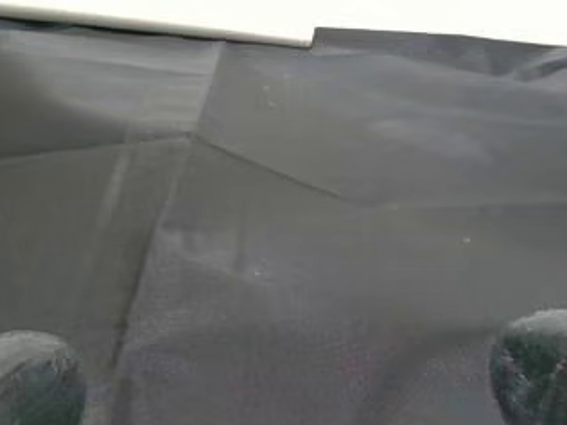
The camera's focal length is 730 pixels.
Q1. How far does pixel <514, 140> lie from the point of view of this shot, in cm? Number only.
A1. 39.6

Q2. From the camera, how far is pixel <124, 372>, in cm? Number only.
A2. 19.9

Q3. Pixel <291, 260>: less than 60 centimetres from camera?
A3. yes

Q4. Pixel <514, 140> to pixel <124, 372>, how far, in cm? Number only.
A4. 27.0

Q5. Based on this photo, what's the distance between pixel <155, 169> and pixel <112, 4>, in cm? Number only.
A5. 28.9

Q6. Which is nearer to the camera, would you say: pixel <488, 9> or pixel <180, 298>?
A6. pixel <180, 298>

